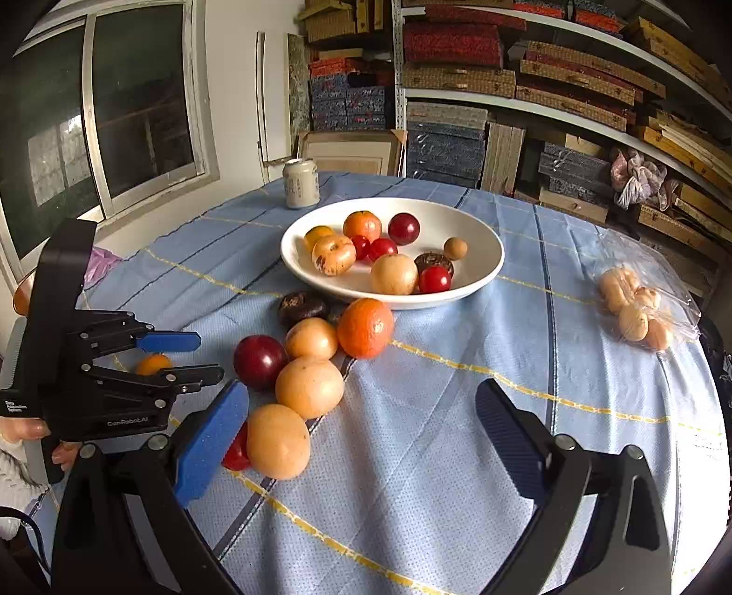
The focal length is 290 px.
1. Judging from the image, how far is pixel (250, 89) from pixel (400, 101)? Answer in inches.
approx. 31.4 in
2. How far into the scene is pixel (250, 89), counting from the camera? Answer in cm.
approx. 113.9 cm
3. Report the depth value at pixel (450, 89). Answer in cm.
approx. 101.3 cm
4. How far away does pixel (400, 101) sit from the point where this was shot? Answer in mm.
approx. 1186 mm
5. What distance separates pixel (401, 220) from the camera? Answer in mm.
approx. 346 mm
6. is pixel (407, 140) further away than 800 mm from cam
yes
